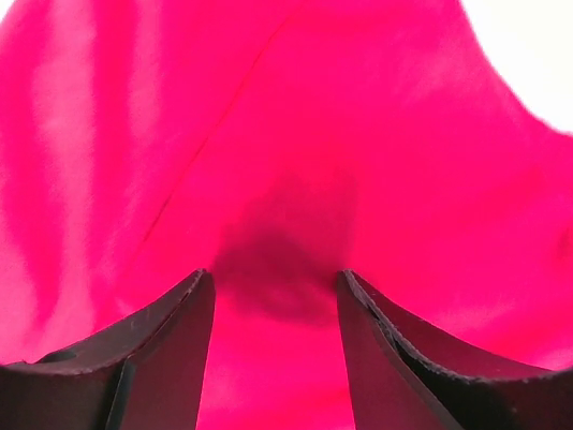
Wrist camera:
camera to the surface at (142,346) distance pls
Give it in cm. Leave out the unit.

7.8

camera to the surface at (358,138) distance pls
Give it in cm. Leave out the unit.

13.2

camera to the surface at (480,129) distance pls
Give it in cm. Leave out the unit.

13.3

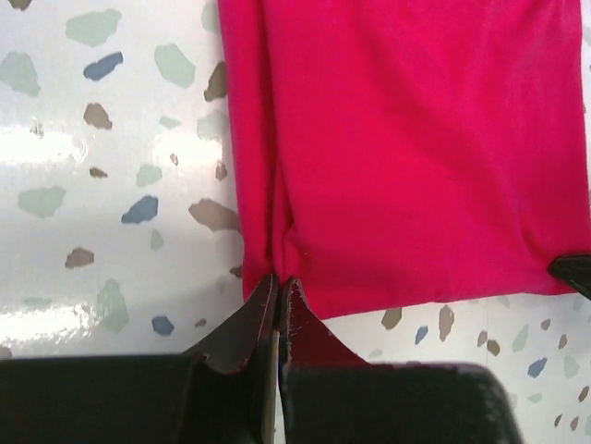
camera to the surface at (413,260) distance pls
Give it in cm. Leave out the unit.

17.3

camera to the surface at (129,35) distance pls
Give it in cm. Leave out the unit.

14.2

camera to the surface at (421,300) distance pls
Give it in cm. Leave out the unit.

18.1

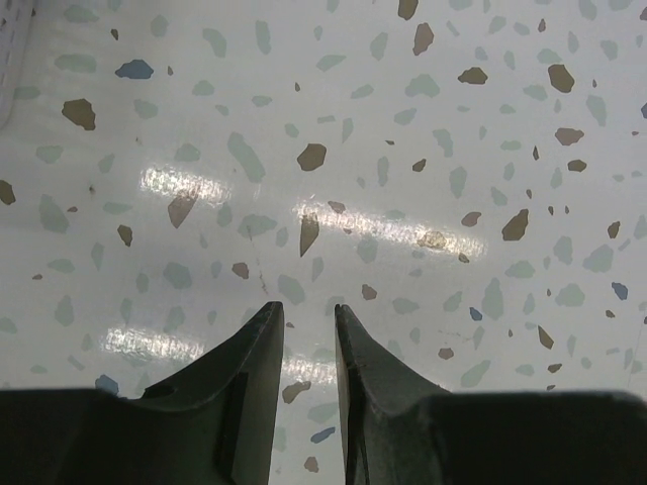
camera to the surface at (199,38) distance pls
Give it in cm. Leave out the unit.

22.3

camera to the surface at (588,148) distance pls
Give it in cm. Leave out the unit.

26.3

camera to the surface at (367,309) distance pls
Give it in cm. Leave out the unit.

24.5

